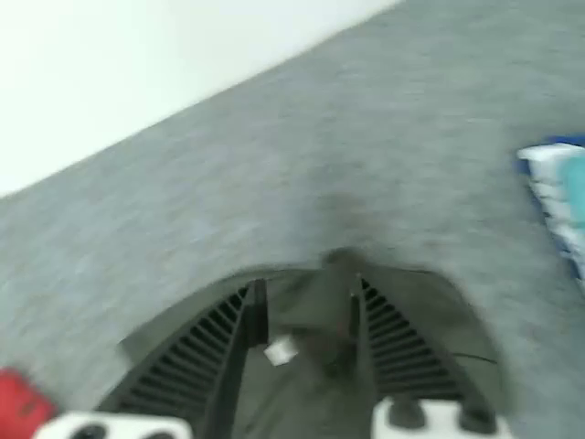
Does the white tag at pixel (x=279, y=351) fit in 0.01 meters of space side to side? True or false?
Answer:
false
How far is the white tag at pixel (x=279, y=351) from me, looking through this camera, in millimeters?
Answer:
roughly 336 millimeters
